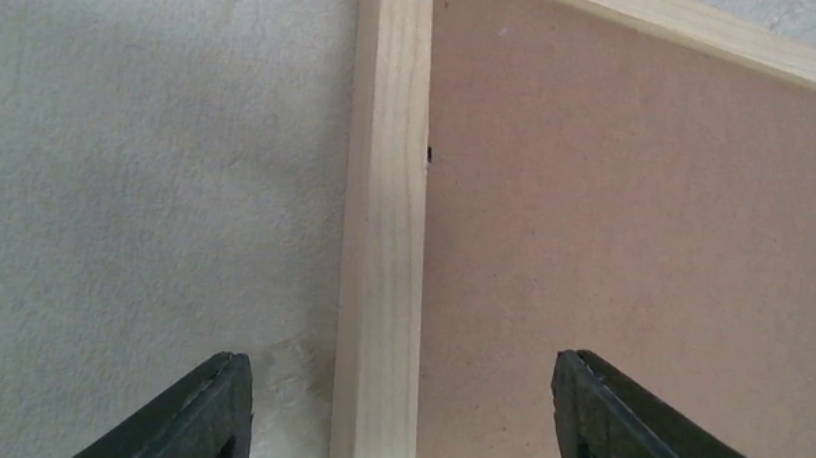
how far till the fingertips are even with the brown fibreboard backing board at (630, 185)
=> Roughly 9.0 centimetres.
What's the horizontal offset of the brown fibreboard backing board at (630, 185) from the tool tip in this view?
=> Right: 7.5 centimetres.
